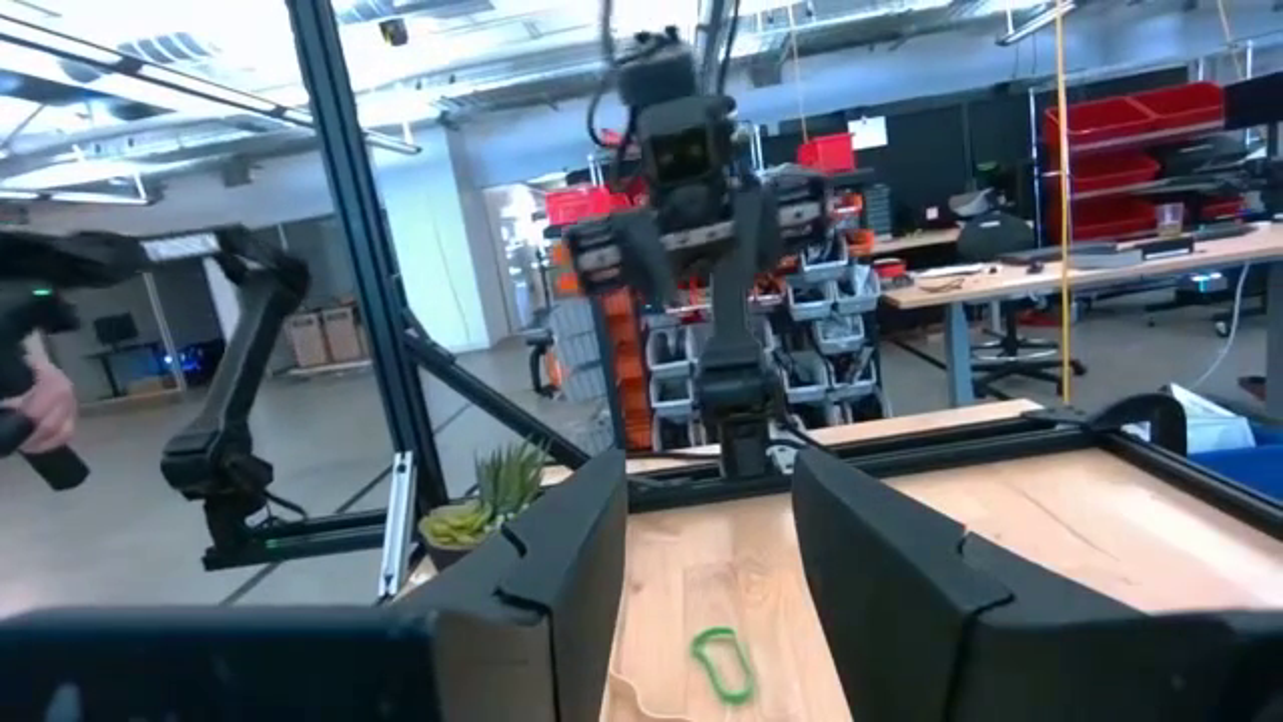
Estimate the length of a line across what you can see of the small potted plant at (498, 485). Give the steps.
Physical size ≈ 12.5 cm
Endpoints: (428, 539), (542, 452)
Apparent size = √((542 - 428)² + (539 - 452)²) = 143 px
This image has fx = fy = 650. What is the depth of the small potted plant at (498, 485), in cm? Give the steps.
Distance from the camera = focal length × physical size / apparent size = 650 × 12.5 / 143 = 56.8 cm
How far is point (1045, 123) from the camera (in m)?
3.572
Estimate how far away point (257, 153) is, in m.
4.793
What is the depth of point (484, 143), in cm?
493.9
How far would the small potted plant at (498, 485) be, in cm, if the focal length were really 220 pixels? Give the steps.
Distance from the camera = focal length × physical size / apparent size = 220 × 12.5 / 143 = 19.2 cm
